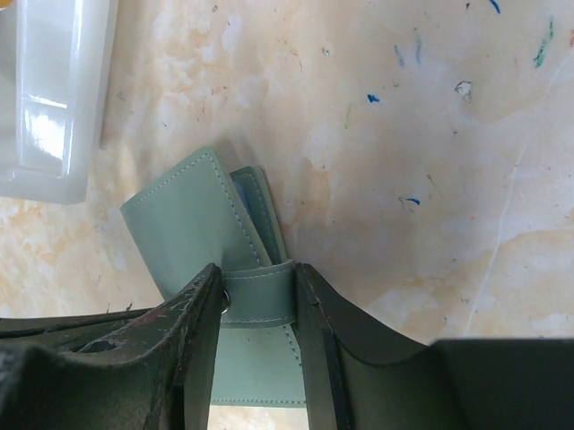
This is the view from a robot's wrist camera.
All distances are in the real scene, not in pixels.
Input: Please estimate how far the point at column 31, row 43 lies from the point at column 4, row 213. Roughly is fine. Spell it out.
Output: Eight inches.
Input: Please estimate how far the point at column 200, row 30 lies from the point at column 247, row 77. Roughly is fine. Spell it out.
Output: One inch.
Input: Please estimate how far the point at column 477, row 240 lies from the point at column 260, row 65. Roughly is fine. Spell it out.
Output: Four inches.
